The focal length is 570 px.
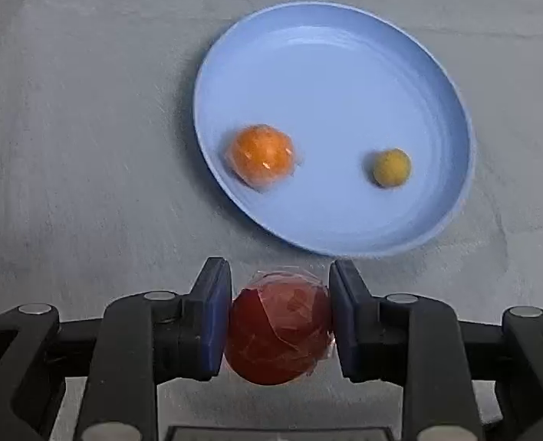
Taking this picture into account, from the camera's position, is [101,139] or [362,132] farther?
[362,132]

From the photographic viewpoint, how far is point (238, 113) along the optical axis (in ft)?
1.249

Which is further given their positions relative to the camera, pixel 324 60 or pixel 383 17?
pixel 383 17

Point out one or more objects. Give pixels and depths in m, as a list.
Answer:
- grey-covered bed (70, 99): 0.360 m
- small greenish fruit (390, 168): 0.376 m
- red fruit (278, 328): 0.128 m
- blue plate (339, 53): 0.414 m

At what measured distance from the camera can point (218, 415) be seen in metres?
0.321

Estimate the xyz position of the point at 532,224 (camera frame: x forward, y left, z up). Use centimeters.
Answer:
(40.3, -19.8, -0.8)

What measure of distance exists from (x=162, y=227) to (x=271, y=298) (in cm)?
22.9

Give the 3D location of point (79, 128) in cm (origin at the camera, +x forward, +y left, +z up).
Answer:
(35.6, 12.6, 5.8)

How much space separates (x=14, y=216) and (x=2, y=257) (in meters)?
0.030

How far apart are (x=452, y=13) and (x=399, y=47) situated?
0.315 feet

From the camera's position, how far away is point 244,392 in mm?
328

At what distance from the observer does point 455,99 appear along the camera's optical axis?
40.3cm

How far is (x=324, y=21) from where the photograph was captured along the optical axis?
0.412m

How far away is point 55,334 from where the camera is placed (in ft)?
0.309

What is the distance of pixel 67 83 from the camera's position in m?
0.363

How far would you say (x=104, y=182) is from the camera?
349 mm

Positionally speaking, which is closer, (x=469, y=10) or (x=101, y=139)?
(x=101, y=139)

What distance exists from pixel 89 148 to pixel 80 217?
0.047 metres
